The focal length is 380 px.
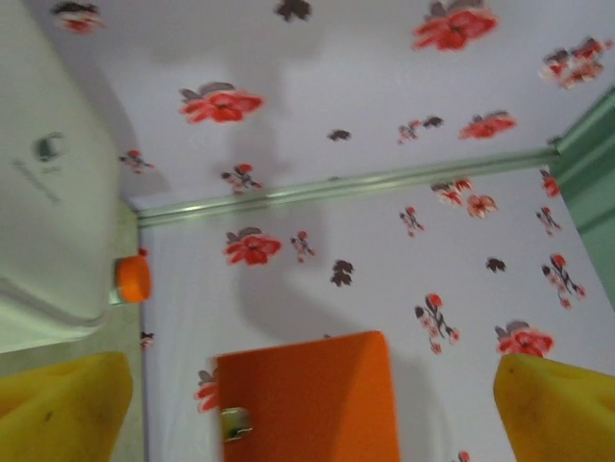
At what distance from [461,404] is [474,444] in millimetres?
66

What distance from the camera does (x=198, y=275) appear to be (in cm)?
76.3

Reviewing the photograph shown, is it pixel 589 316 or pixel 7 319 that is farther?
pixel 589 316

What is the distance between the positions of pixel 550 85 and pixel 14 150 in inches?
30.67

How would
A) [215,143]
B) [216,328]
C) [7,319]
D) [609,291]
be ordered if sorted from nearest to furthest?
1. [7,319]
2. [215,143]
3. [216,328]
4. [609,291]

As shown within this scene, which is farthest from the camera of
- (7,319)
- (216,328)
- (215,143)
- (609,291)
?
(609,291)

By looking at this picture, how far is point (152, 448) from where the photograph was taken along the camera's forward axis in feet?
2.108

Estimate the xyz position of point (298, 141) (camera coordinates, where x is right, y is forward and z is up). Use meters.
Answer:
(-0.016, 0.674, 0.160)

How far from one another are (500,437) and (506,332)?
19.1cm

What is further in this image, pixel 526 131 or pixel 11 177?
pixel 526 131

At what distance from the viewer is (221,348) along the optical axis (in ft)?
2.354

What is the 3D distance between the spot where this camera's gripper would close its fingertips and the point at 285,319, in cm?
66.1

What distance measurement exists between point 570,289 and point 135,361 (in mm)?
860

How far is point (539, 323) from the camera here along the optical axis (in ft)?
2.480

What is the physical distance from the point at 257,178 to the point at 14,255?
1.770 feet

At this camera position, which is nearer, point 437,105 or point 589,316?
point 437,105

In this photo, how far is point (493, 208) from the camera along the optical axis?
844 millimetres

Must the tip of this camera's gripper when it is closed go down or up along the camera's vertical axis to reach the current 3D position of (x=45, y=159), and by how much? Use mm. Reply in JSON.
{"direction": "up", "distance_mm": 85}

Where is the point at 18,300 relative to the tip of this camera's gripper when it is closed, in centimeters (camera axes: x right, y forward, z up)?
(-19.1, 15.0, -1.6)

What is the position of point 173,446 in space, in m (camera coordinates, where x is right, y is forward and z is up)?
(-0.233, 0.649, -0.373)

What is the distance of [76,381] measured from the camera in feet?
0.244

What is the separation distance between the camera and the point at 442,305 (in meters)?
0.762

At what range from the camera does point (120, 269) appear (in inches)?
15.87

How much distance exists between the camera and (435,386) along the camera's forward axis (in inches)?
27.74

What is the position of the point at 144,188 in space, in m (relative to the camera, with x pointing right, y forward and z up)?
(-0.306, 0.706, 0.080)

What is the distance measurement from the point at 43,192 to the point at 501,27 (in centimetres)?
58.5

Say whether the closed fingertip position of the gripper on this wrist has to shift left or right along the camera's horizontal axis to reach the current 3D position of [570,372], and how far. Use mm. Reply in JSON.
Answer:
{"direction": "right", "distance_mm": 54}
